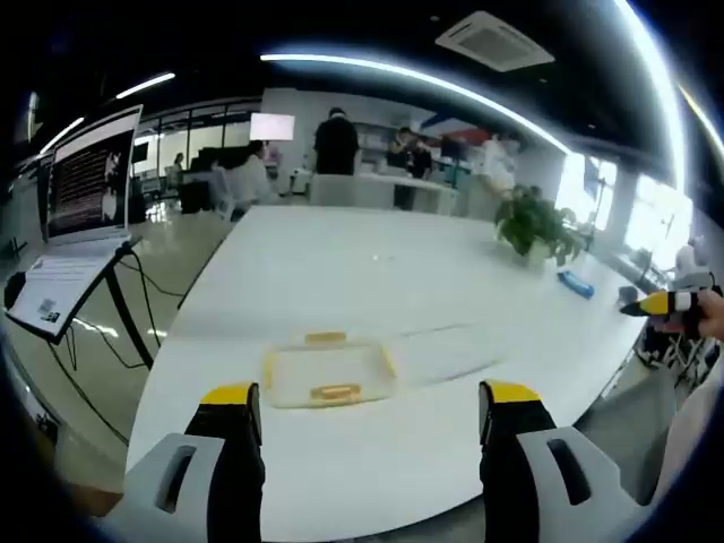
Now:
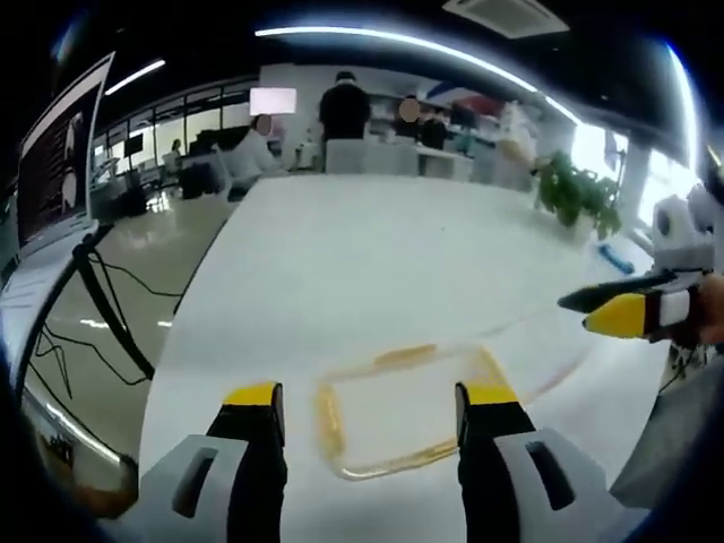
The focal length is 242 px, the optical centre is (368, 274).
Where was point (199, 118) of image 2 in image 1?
[202, 133]
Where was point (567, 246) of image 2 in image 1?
[523, 272]
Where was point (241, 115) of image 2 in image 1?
[242, 135]
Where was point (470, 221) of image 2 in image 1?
[422, 251]
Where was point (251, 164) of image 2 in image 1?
[248, 187]
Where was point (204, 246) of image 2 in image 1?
[198, 260]
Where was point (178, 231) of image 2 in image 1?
[174, 243]
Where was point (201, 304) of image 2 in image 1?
[200, 301]
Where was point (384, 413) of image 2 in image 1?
[306, 373]
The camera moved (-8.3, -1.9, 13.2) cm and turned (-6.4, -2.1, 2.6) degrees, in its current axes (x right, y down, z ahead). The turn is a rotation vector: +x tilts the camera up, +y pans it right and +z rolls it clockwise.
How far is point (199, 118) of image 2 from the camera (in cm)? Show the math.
Same point in image 1: (202, 133)
Lens distortion: too large to triangulate
Depth by eye ≈ 296.8 cm
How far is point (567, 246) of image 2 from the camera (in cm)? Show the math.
Same point in image 1: (523, 272)
Lens distortion: too large to triangulate
Depth by eye ≈ 56.9 cm
